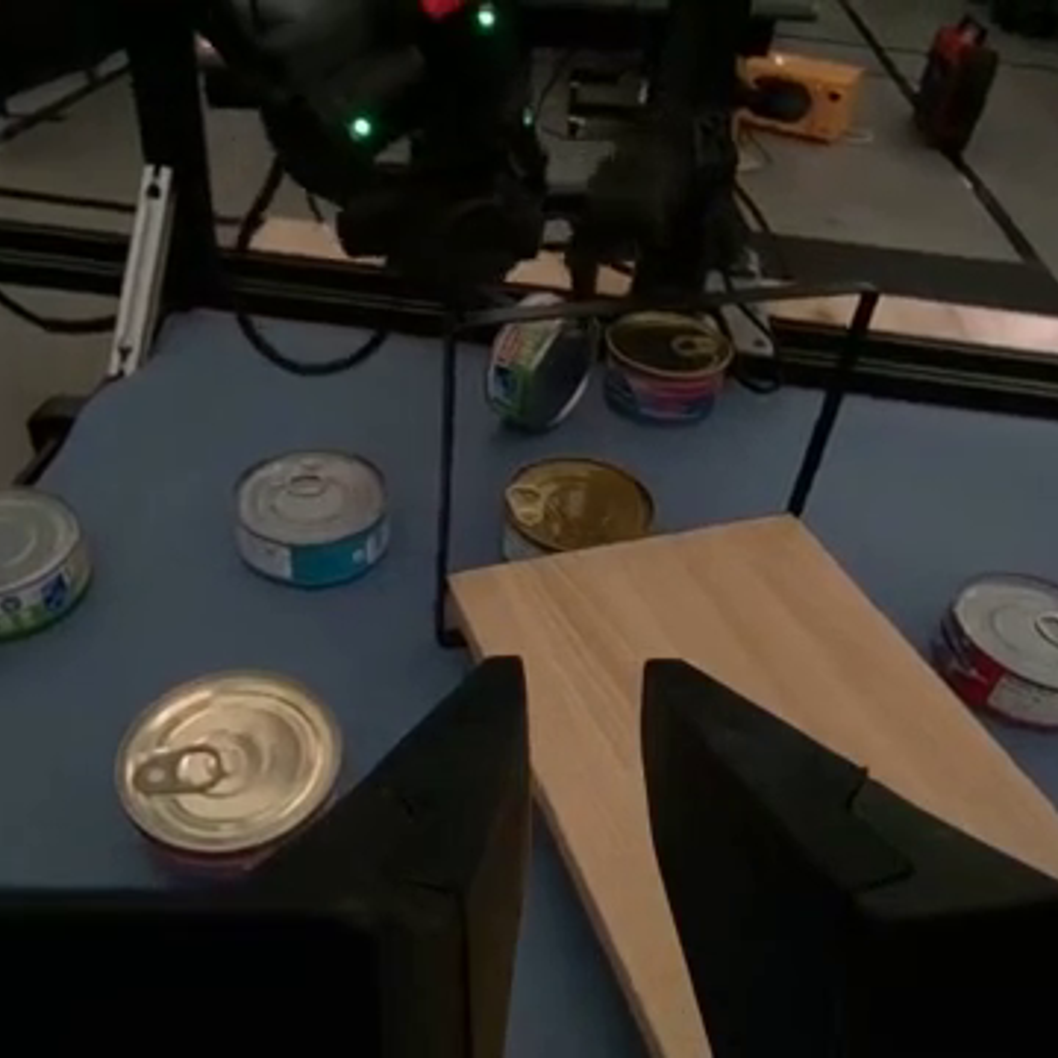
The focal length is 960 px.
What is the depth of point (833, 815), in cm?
6.9
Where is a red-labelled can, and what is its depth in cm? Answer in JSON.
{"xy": [1027, 648], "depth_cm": 47.2}
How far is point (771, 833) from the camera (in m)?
0.073
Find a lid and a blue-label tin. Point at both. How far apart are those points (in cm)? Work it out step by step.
Lid: pixel (230, 759), depth ~ 37.2 cm
Blue-label tin: pixel (312, 498), depth ~ 51.6 cm
Offset in the image plane ~ 10.7 cm
Depth offset = 51.6 - 37.2 = 14.4 cm
Straight-line distance = sqrt(offset in the image plane**2 + depth offset**2) = sqrt(10.7**2 + 14.4**2) = 17.9 cm
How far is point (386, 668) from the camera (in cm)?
46.9
